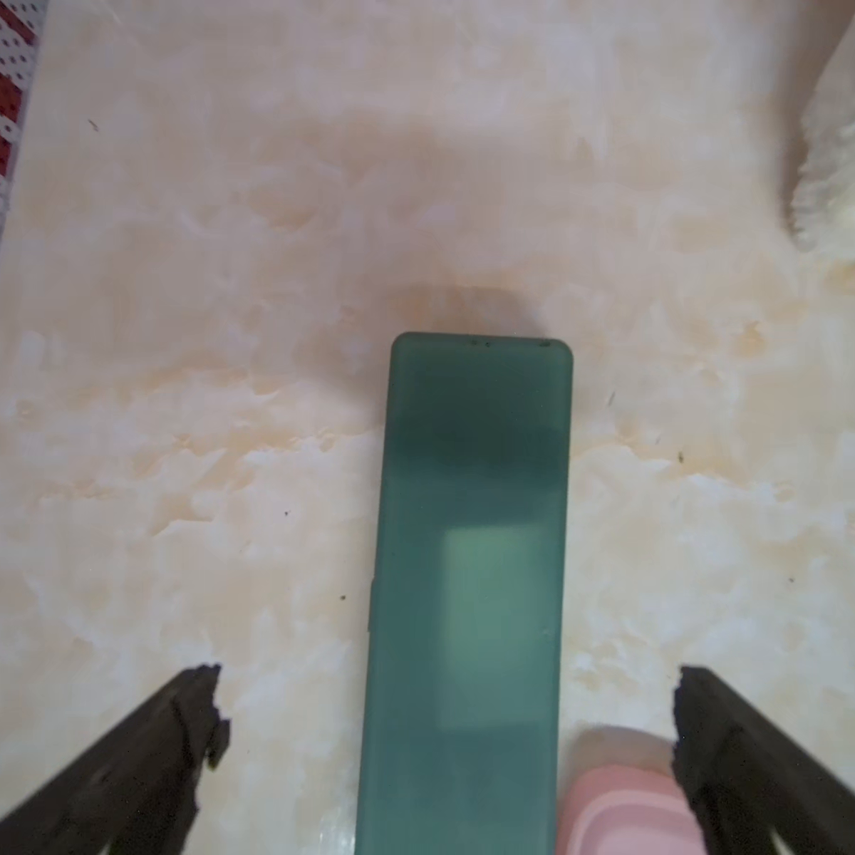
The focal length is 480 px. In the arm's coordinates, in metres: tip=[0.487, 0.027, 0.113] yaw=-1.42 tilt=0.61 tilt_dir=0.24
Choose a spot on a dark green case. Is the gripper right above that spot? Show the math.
Dark green case: at (470, 519)
Going straight down, the gripper lands at: (453, 604)
Gap right in the image ≈ 0.006 m
Gap up in the image ≈ 0.028 m
Image right, in the arm's axes = (cos(yaw), sin(yaw)) = (cos(-1.42), sin(-1.42)) = (0.150, -0.989)
Image up, in the arm's axes = (-sin(yaw), cos(yaw)) = (0.989, 0.150)
Move = gap right * image right + gap up * image up = 0.006 * (0.150, -0.989) + 0.028 * (0.989, 0.150) = (0.029, -0.002) m
Goal = tip + move = (0.487, 0.027) + (0.029, -0.002) = (0.516, 0.025) m
Distance to move = sqrt(0.029^2 + (-0.002)^2) = 0.029 m
Lined up (within 0.02 m)? 0.029 >= 0.02, so no
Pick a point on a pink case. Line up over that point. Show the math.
Pink case: at (622, 807)
Going straight down, the gripper lands at: (453, 604)
Gap right in the image ≈ 0.059 m
Gap up in the image ≈ -0.067 m
Image right, in the arm's axes = (cos(yaw), sin(yaw)) = (cos(-1.42), sin(-1.42)) = (0.150, -0.989)
Image up, in the arm's axes = (-sin(yaw), cos(yaw)) = (0.989, 0.150)
Move = gap right * image right + gap up * image up = 0.059 * (0.150, -0.989) + (-0.067) * (0.989, 0.150) = (-0.057, -0.068) m
Goal = tip + move = (0.487, 0.027) + (-0.057, -0.068) = (0.430, -0.041) m
Distance to move = sqrt((-0.057)^2 + (-0.068)^2) = 0.089 m
Lined up already (within 0.02 m)? 0.089 >= 0.02, so no
